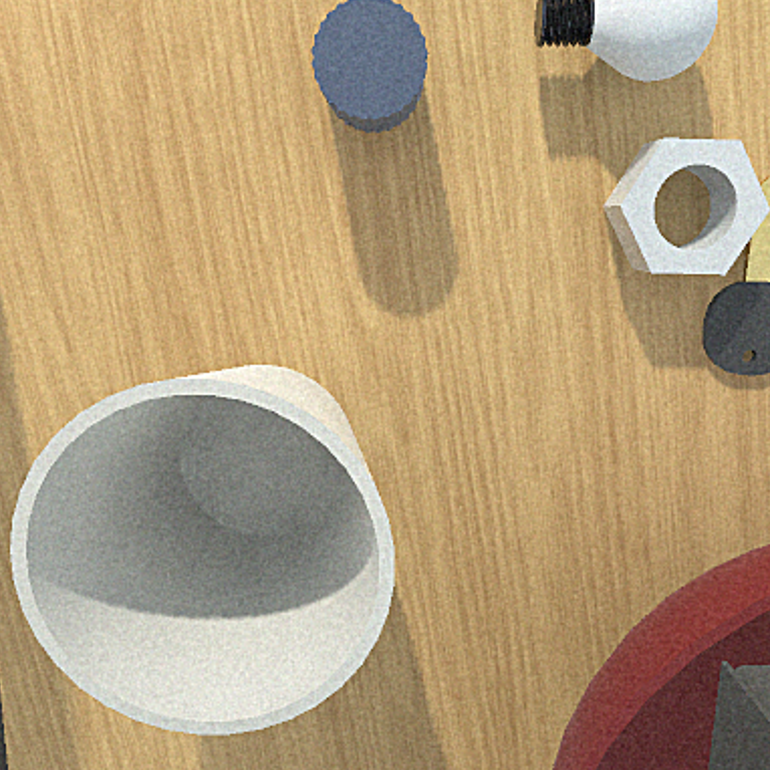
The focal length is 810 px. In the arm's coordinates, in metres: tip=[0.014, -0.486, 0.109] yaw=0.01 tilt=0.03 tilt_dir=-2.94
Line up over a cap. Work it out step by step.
Cap: at (369, 63)
Where the gripper would land: (375, 551)
Gap right in the image: about -0.003 m
Gap up in the image: about 0.099 m
Image right, in the arm's axes = (cos(yaw), sin(yaw)) = (cos(0.01), sin(0.01)) = (1.000, 0.010)
Image up, in the arm's axes = (-sin(yaw), cos(yaw)) = (-0.010, 1.000)
Move = gap right * image right + gap up * image up = -0.003 * (1.000, 0.010) + 0.099 * (-0.010, 1.000) = (-0.004, 0.099) m
New position = tip + move = (0.014, -0.486) + (-0.004, 0.099) = (0.010, -0.387) m
Distance to move = sqrt((-0.004)^2 + 0.099^2) = 0.099 m
Lined up before moving (within 0.02 m)? 0.099 >= 0.02, so no
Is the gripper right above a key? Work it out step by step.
Key: at (754, 307)
Where the gripper would land: (375, 551)
Gap right in the image: about 0.100 m
Gap up in the image: about 0.044 m
Image right, in the arm's axes = (cos(yaw), sin(yaw)) = (cos(0.01), sin(0.01)) = (1.000, 0.010)
Image up, in the arm's axes = (-sin(yaw), cos(yaw)) = (-0.010, 1.000)
Move = gap right * image right + gap up * image up = 0.100 * (1.000, 0.010) + 0.044 * (-0.010, 1.000) = (0.100, 0.045) m
New position = tip + move = (0.014, -0.486) + (0.100, 0.045) = (0.114, -0.441) m
Distance to move = sqrt(0.100^2 + 0.045^2) = 0.110 m
Lined up (within 0.02 m)? 0.110 >= 0.02, so no
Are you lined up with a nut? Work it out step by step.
Nut: at (724, 216)
Where the gripper would land: (375, 551)
Gap right in the image: about 0.087 m
Gap up in the image: about 0.067 m
Image right, in the arm's axes = (cos(yaw), sin(yaw)) = (cos(0.01), sin(0.01)) = (1.000, 0.010)
Image up, in the arm's axes = (-sin(yaw), cos(yaw)) = (-0.010, 1.000)
Move = gap right * image right + gap up * image up = 0.087 * (1.000, 0.010) + 0.067 * (-0.010, 1.000) = (0.086, 0.068) m
New position = tip + move = (0.014, -0.486) + (0.086, 0.068) = (0.100, -0.418) m
Distance to move = sqrt(0.086^2 + 0.068^2) = 0.110 m
Lined up (within 0.02 m)? 0.110 >= 0.02, so no
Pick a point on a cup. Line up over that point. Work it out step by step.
Cup: at (206, 551)
Where the gripper would land: (375, 551)
Gap right in the image: about -0.045 m
Gap up in the image: about -0.023 m
Image right, in the arm's axes = (cos(yaw), sin(yaw)) = (cos(0.01), sin(0.01)) = (1.000, 0.010)
Image up, in the arm's axes = (-sin(yaw), cos(yaw)) = (-0.010, 1.000)
Move = gap right * image right + gap up * image up = -0.045 * (1.000, 0.010) + (-0.023) * (-0.010, 1.000) = (-0.045, -0.023) m
New position = tip + move = (0.014, -0.486) + (-0.045, -0.023) = (-0.031, -0.509) m
Distance to move = sqrt((-0.045)^2 + (-0.023)^2) = 0.051 m
Lined up before moving (within 0.02 m)? 0.051 >= 0.02, so no
